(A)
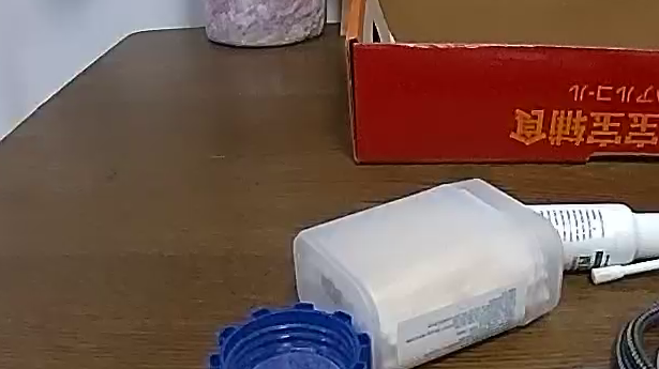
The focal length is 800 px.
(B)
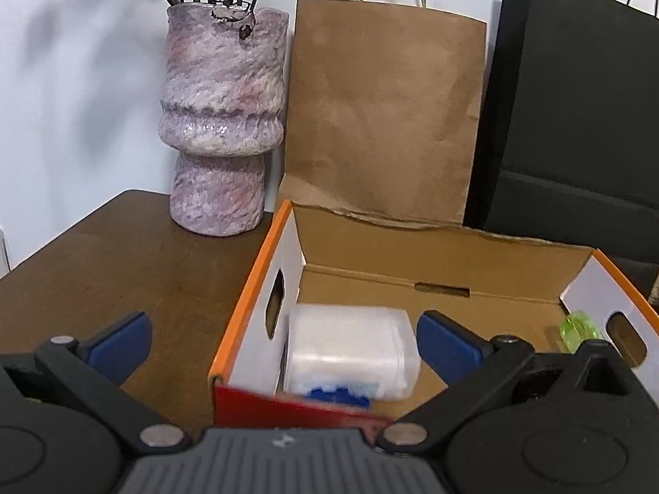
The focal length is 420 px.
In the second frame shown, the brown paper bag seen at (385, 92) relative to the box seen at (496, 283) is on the left.
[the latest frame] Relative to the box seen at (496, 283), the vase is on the left in the image.
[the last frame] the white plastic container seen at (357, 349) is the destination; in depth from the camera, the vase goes closer
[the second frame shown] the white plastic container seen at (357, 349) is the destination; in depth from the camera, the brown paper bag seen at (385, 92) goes closer
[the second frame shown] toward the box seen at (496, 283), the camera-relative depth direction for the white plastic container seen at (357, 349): farther
